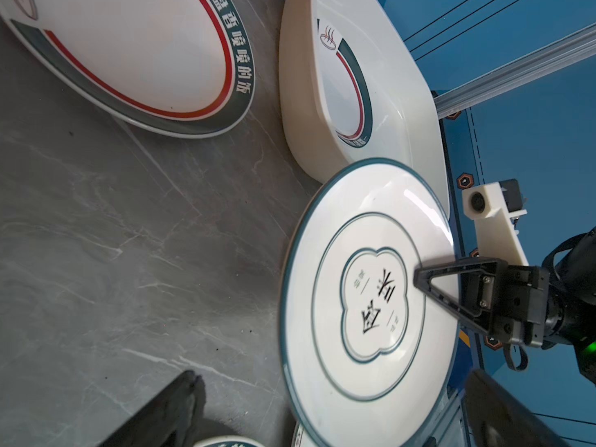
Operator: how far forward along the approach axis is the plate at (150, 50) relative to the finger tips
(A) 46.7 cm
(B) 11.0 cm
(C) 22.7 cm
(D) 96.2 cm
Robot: (C)
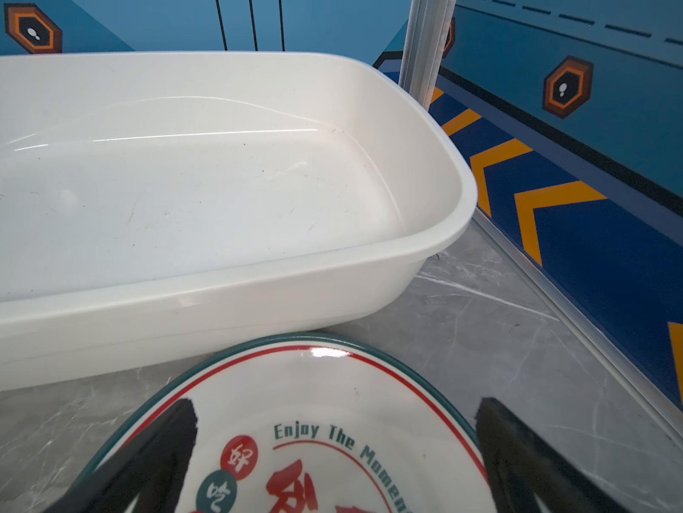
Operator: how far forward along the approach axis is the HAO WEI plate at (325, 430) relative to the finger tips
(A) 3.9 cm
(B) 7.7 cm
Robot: (A)
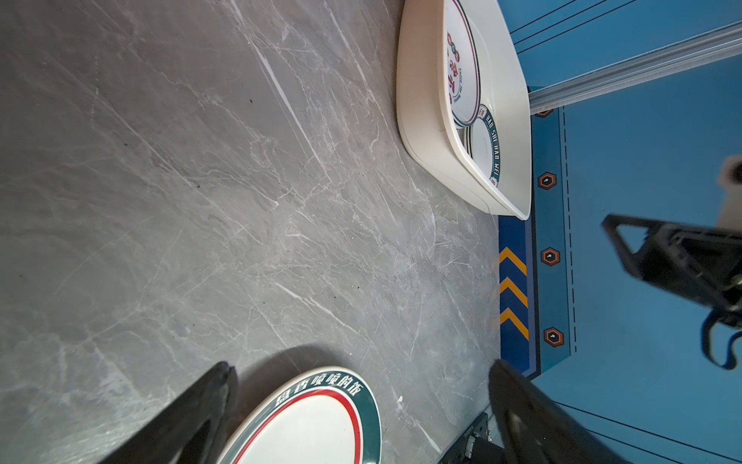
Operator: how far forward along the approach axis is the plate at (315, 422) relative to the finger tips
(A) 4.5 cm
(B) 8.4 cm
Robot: (B)
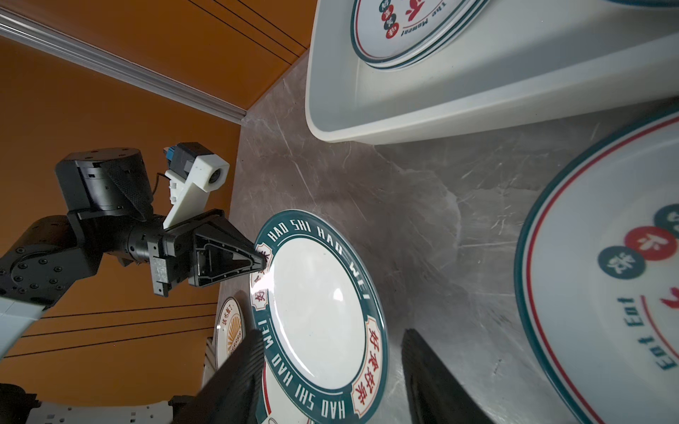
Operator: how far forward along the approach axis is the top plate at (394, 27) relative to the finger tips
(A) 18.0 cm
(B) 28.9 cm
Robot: (B)
